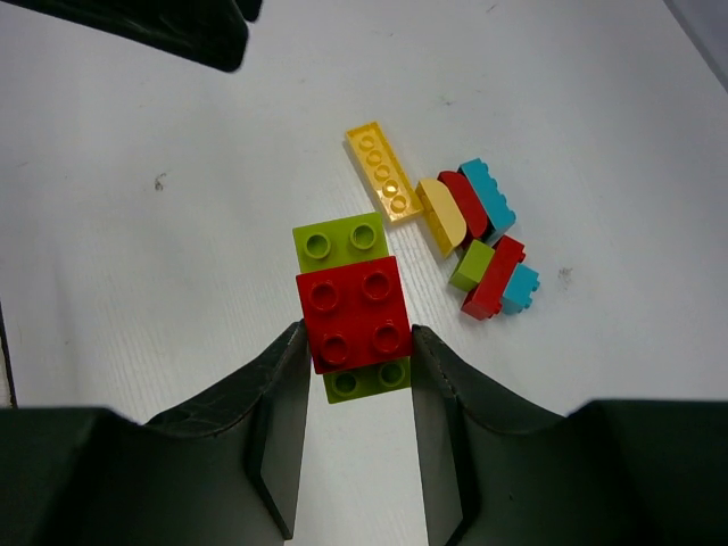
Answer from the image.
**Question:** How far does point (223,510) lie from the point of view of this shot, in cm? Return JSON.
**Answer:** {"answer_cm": 6.3}

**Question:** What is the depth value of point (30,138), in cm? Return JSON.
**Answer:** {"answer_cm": 38.3}

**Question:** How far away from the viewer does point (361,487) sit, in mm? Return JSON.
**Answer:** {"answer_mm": 319}

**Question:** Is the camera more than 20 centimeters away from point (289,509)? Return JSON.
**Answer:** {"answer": false}

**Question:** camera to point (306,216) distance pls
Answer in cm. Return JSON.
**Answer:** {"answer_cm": 37.8}

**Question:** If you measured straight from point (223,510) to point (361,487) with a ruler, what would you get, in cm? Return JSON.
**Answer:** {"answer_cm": 28.5}

